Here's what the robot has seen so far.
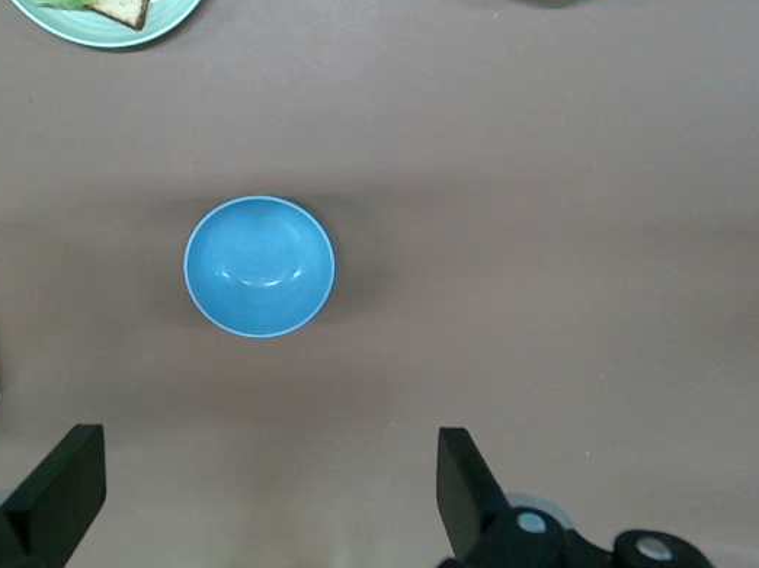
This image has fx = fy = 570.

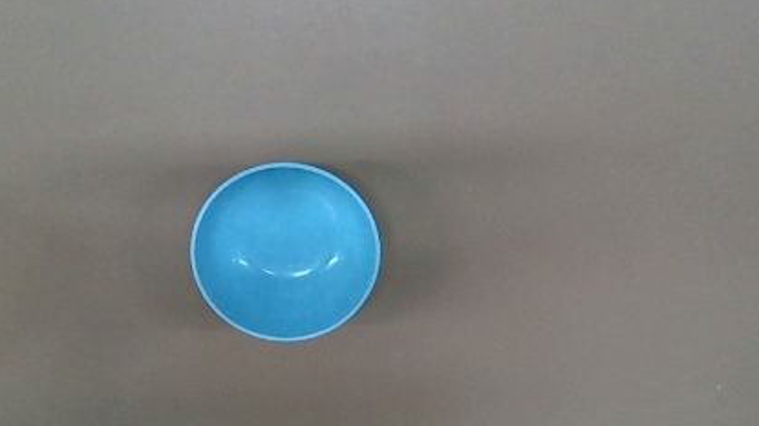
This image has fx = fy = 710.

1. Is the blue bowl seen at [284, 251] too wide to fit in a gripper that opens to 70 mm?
yep
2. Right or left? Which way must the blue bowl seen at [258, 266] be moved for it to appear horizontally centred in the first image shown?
right
